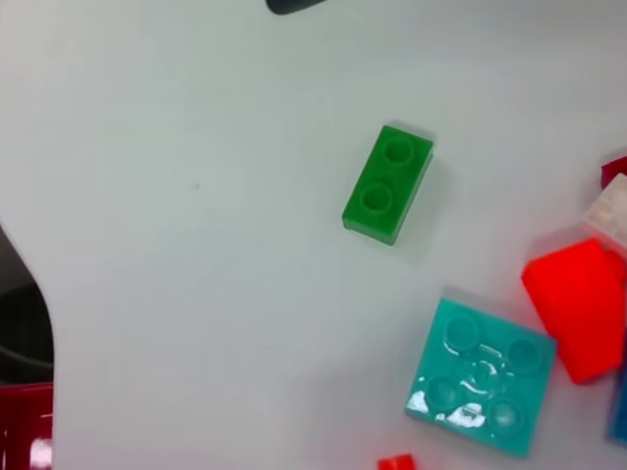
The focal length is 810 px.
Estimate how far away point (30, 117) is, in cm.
27.0
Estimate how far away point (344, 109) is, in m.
0.254
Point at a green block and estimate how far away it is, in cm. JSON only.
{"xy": [384, 183], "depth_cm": 23.3}
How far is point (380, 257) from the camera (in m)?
0.234
